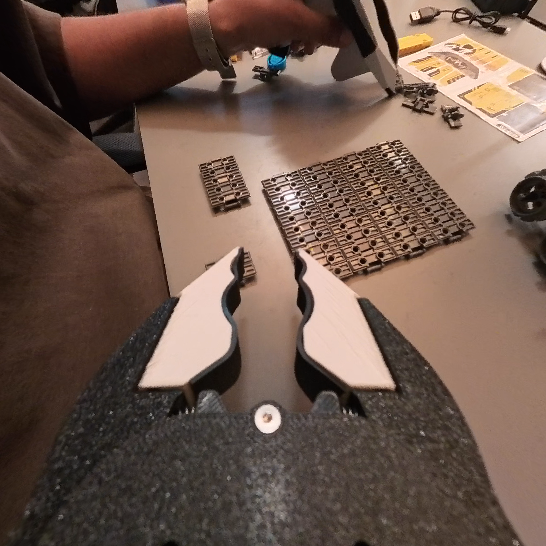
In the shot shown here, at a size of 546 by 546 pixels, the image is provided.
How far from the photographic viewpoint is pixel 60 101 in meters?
0.26

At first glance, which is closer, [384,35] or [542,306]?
[542,306]

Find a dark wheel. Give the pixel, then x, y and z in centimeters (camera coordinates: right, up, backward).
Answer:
(531, 198), at (20.7, 6.0, -18.3)

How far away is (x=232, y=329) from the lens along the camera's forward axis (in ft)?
0.26

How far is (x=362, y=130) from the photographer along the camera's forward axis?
0.846 ft

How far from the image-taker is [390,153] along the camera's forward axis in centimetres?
23.3

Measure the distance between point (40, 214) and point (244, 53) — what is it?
14.00 inches

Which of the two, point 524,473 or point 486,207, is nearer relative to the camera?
point 524,473

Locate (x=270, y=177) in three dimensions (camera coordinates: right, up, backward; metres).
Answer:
(-0.002, 0.098, -0.235)

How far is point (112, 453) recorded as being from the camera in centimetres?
4.7

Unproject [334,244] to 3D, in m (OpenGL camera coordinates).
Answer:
(0.051, 0.024, -0.190)

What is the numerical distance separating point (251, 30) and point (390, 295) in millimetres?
286

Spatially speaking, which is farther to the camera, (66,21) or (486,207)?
(66,21)

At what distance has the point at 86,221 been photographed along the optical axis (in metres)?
0.18

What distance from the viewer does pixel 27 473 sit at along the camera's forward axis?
4.17 inches

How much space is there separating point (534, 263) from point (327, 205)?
0.17 m

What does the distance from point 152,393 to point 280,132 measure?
28.3 centimetres

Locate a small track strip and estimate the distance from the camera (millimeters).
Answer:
(224, 186), 223 millimeters

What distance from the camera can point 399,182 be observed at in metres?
0.22
